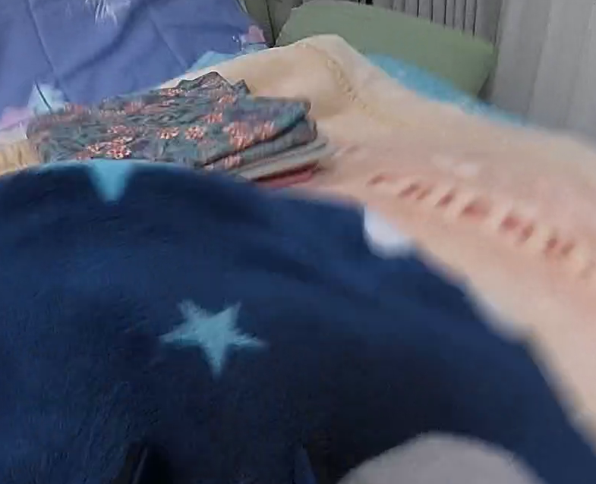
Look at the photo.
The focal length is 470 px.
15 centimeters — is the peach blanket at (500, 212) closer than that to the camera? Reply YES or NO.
NO
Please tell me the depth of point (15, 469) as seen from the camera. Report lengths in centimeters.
9.1 centimeters
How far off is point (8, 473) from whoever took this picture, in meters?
0.090 meters
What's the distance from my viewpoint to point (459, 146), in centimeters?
52.7 centimeters
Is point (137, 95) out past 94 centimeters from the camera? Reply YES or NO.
NO
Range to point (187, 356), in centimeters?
12.0 centimeters
